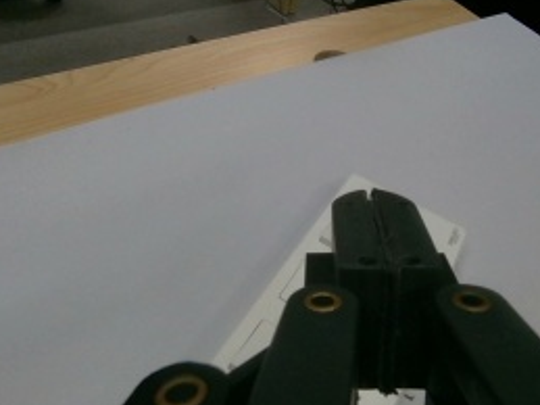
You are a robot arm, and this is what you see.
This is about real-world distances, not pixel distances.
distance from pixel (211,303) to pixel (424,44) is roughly 35 centimetres
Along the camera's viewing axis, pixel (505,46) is 47 centimetres out.
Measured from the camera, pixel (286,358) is 6 centimetres away.
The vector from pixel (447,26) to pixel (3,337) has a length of 53 centimetres.
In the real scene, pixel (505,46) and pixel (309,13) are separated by 133 centimetres, point to point.
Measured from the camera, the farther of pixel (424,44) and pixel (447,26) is pixel (447,26).
